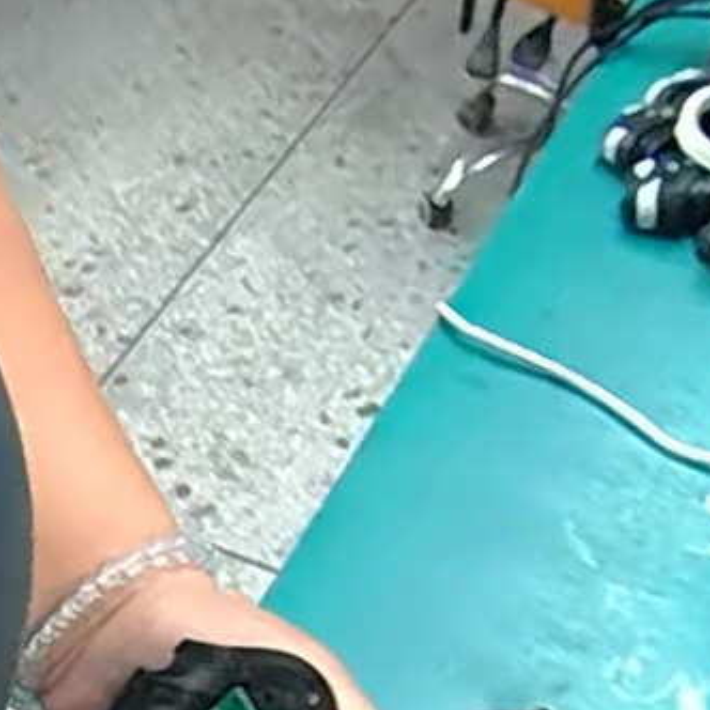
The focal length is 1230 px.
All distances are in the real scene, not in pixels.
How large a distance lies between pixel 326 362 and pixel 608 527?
3.739 feet

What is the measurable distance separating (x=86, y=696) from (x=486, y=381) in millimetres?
418

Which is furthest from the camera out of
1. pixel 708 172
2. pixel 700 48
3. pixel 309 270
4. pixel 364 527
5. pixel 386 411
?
pixel 309 270

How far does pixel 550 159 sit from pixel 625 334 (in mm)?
188

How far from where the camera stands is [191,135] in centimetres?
220.9

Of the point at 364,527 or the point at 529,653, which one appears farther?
the point at 364,527

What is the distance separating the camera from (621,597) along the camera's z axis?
1.937 feet

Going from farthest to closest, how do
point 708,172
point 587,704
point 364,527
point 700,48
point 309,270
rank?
point 309,270, point 700,48, point 708,172, point 364,527, point 587,704

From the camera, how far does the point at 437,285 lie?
192.2 cm

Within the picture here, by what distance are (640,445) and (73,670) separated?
413 mm

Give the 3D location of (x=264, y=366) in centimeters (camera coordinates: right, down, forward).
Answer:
(-13.2, 1.9, 176.9)

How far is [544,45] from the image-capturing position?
1.706 meters

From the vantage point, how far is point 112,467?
33.8 cm

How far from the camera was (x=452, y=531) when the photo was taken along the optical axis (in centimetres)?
61.7

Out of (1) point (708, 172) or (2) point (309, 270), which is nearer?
(1) point (708, 172)

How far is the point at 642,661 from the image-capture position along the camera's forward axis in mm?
563

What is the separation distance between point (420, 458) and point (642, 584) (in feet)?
0.423

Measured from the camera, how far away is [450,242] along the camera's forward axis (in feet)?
6.331

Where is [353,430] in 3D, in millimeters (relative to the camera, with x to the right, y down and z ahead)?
(-3, 105, 1680)

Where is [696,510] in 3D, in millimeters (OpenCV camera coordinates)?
(170, 79, 630)

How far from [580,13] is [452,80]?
57.6 centimetres

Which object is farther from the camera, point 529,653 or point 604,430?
point 604,430

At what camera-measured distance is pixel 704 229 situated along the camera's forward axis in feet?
2.538
